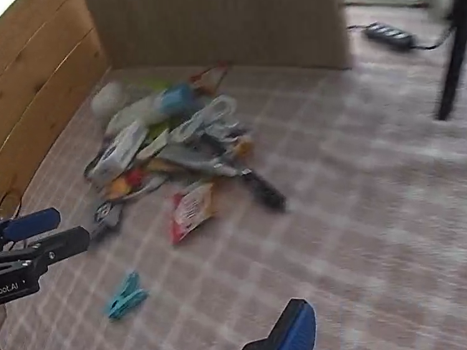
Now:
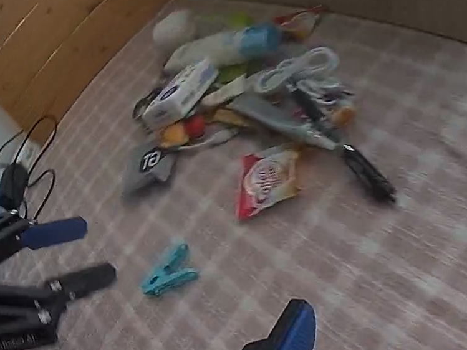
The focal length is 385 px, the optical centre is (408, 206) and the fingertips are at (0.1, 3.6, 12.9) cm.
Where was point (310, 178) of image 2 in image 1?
[222, 202]
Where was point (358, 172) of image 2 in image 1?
[256, 189]
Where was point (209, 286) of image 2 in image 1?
[156, 302]
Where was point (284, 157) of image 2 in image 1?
[202, 189]
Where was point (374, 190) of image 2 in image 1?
[269, 201]
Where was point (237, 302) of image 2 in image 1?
[177, 310]
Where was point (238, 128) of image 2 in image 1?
[167, 174]
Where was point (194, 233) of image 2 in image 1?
[141, 263]
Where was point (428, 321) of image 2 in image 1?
[319, 295]
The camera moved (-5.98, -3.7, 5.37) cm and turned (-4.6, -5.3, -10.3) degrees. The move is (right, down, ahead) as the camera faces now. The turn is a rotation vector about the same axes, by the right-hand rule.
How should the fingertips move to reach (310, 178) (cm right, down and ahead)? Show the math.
In image 1: (222, 202)
Lens distortion: too large to triangulate
Depth ≈ 28.2 cm
Right of the camera ≈ -7.4 cm
Down from the camera ≈ -2.1 cm
From the fingertips = (right, down, depth) − fingertips = (-7.4, -2.1, 28.2) − (0.1, 3.6, 12.9) = (-7.5, -5.7, 15.3) cm
Is that point where the fingertips would close? no
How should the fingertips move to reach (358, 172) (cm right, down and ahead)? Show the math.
In image 1: (256, 189)
Lens distortion: too large to triangulate
Depth ≈ 26.8 cm
Right of the camera = (x − centre x) × depth ÷ focal length = (358 − 408) × 26.8 ÷ 385 = -3.5 cm
Down from the camera = (y − centre y) × depth ÷ focal length = (172 − 206) × 26.8 ÷ 385 = -2.4 cm
From the fingertips = (right, down, depth) − fingertips = (-3.5, -2.4, 26.8) − (0.1, 3.6, 12.9) = (-3.6, -6.0, 13.9) cm
Is that point where the fingertips would close? no
